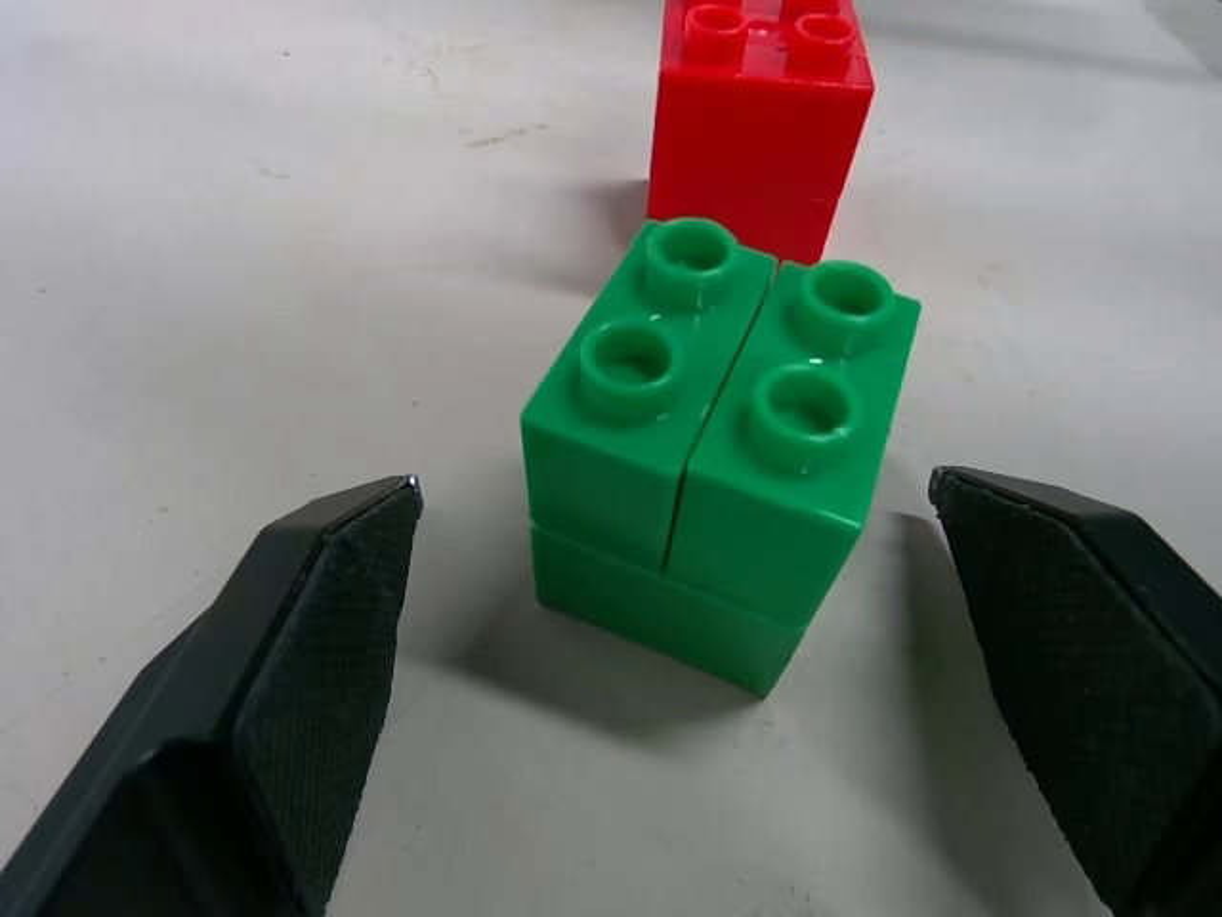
Operator: Please work out how wide the green cube at (613, 421) is. Tell me briefly.
Robot: Close to 1.5 centimetres.
Operator: Please estimate the real-world length of the green cube at (613, 421), taking its longest visible dimension. Tell me briefly.
Robot: Estimated 3.7 centimetres.
